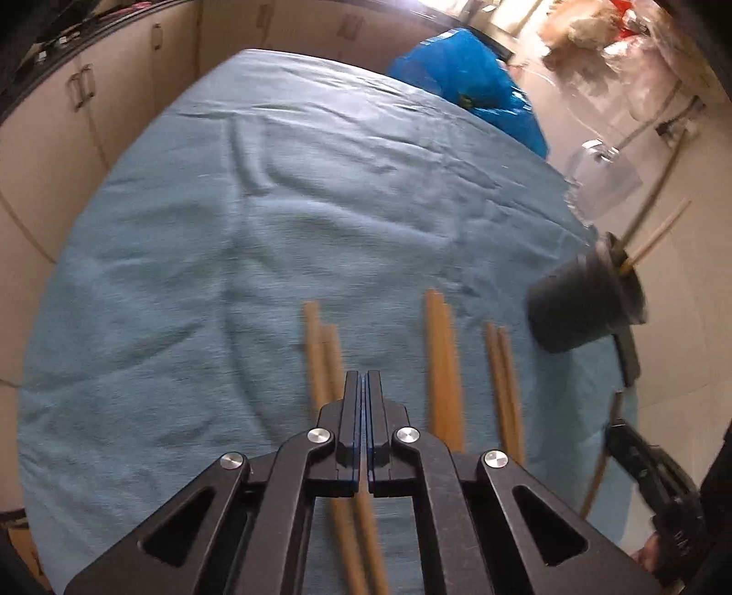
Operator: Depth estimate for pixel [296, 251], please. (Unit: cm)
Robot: The distance from the camera to pixel [296, 251] is 17.2 cm.
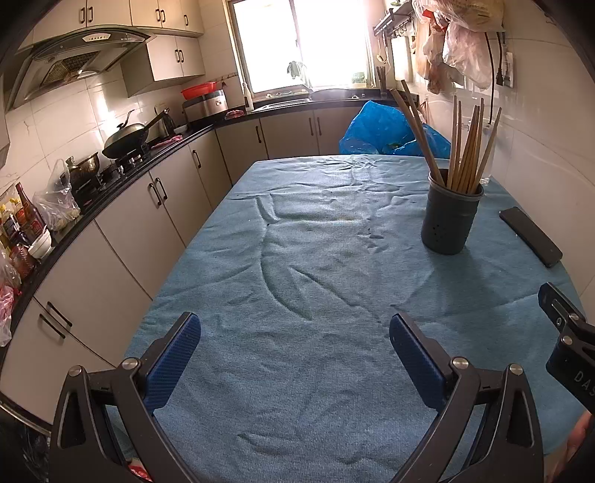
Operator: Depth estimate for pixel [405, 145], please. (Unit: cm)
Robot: The distance from the camera to pixel [405, 145] is 58.8 cm.
